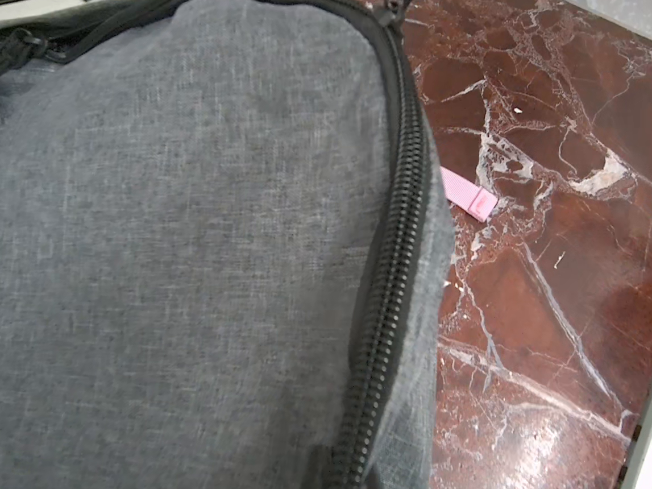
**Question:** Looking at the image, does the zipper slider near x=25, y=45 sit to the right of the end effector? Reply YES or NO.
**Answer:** NO

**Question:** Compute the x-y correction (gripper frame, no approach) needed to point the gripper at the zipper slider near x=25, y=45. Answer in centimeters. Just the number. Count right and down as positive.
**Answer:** (-15.1, -8.7)

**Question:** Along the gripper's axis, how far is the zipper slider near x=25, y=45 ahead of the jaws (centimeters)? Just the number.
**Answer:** 14.4

